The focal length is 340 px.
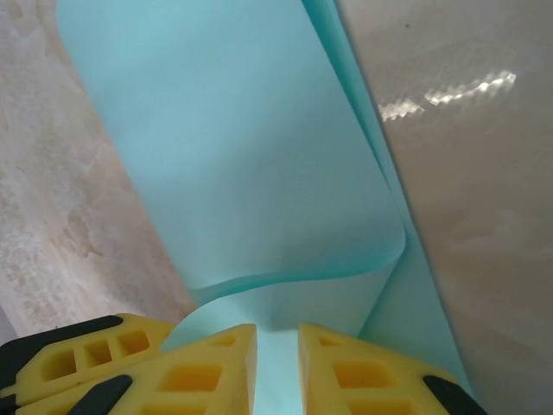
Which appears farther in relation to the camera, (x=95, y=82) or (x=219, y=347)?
(x=95, y=82)

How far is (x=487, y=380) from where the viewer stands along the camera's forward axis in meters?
0.07

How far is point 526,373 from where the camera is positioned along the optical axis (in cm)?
6.5

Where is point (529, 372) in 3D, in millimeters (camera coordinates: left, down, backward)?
(-48, 31, -64)

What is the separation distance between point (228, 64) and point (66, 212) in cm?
15.2

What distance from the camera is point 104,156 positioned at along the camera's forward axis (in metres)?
0.13

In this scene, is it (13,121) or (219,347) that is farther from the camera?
(13,121)

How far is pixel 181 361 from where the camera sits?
0.07 metres

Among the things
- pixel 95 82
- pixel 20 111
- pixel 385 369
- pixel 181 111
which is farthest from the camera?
pixel 20 111

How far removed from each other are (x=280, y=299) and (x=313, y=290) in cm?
1.4

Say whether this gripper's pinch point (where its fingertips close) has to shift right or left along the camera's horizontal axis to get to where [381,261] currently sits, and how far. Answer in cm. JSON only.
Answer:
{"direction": "right", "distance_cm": 2.3}

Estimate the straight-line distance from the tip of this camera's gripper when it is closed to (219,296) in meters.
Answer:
0.04

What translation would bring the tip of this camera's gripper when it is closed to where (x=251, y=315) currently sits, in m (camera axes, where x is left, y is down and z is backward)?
(0.009, -0.001, -0.018)

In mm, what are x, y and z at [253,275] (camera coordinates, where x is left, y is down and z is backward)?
(7, 20, -106)

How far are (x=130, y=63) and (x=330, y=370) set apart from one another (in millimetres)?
100

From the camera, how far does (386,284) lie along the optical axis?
76 mm

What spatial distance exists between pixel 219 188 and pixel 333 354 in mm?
54

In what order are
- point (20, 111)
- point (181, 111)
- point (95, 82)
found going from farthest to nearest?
point (20, 111), point (95, 82), point (181, 111)

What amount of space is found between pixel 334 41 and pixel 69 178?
0.15m

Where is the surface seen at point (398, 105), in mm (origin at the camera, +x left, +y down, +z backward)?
(-22, -19, -61)

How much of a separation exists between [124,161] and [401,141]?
101 mm

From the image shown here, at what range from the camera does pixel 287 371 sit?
0.11 m

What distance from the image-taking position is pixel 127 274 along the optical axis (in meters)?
0.17

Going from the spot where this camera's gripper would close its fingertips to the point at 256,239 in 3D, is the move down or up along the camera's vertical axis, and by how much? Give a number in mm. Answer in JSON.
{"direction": "up", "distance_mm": 27}

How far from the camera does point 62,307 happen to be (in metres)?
0.28

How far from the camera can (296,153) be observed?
0.257ft

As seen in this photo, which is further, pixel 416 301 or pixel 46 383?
pixel 46 383
